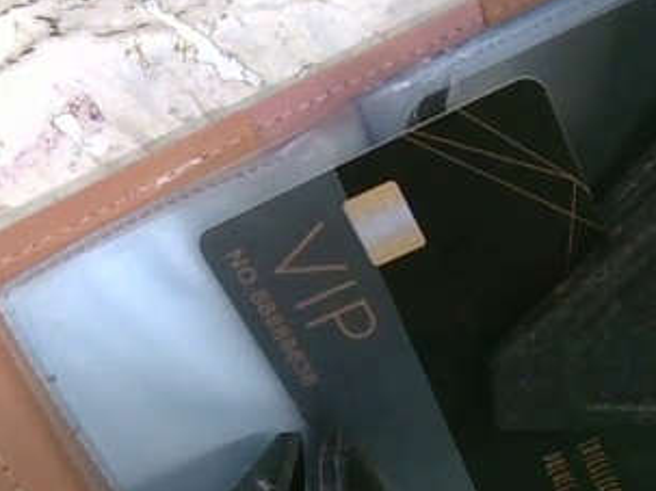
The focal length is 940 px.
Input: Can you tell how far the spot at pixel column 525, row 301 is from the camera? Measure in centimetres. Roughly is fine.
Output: 14 centimeters, roughly.
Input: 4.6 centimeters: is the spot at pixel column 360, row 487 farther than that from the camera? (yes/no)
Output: yes
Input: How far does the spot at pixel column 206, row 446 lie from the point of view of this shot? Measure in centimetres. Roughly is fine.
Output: I'd estimate 14 centimeters.
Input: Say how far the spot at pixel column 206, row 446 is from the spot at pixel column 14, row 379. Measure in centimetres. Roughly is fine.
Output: It comes to 3 centimeters.
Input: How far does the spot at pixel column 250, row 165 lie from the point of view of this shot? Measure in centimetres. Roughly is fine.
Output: Depth: 14 centimeters.
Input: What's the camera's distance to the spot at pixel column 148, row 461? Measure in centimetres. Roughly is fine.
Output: Somewhere near 14 centimeters.
